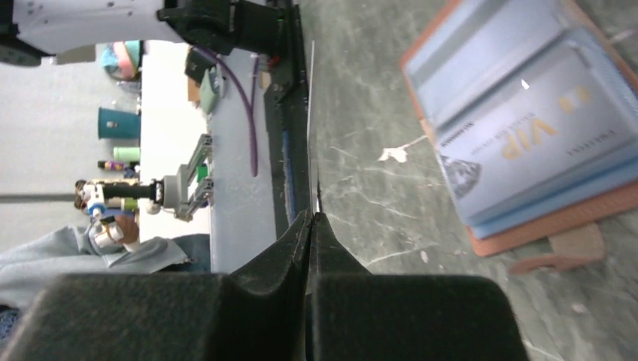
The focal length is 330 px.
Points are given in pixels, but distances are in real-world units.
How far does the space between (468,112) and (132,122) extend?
2814 mm

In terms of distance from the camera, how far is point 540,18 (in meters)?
0.16

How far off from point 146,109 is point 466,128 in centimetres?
275.8

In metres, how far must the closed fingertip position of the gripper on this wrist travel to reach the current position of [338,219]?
0.19

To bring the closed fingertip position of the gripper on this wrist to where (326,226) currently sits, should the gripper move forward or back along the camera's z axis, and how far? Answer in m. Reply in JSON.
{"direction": "back", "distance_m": 0.026}

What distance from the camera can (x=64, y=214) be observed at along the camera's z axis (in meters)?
2.31

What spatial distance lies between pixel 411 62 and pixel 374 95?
57mm

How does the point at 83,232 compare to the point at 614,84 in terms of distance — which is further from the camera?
the point at 83,232

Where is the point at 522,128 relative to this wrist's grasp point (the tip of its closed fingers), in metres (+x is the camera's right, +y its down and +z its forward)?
(0.106, -0.044, 0.016)

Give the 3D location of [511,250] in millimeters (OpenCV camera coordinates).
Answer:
(105, 40, 181)

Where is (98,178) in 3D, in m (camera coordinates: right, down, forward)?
(-1.705, -0.003, 2.441)

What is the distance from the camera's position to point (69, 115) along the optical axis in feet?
7.91

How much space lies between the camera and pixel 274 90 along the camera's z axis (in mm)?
468

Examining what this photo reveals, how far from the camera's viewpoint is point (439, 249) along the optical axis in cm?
22.3

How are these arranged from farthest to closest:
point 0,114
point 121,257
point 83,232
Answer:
1. point 0,114
2. point 83,232
3. point 121,257

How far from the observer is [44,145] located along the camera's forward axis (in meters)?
2.31

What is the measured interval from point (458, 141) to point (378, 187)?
95 mm

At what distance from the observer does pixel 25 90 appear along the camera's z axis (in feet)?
7.56

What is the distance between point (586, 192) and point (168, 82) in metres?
2.90

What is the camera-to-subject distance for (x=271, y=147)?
48.4 cm

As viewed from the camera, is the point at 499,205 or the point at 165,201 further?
the point at 165,201

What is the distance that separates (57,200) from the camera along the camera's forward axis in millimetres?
2306

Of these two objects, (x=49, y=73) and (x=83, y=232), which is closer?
(x=83, y=232)

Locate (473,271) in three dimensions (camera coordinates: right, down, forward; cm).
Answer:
(9.2, 5.7, 20.1)

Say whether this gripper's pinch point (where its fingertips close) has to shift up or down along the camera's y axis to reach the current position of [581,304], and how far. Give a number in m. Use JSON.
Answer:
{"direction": "down", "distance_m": 0.041}

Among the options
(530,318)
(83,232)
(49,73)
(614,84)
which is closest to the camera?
(614,84)
